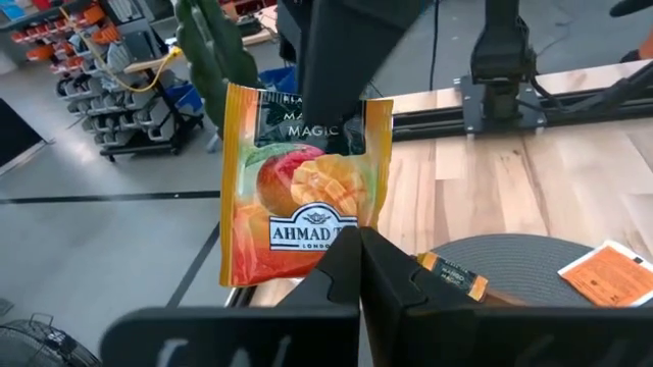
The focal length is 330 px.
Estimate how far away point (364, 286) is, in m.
0.09
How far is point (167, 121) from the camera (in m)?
2.81
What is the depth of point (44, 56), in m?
2.61
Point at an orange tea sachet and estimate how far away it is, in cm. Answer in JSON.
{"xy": [304, 171], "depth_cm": 11.1}
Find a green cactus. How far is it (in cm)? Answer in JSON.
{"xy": [220, 61], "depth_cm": 28.8}
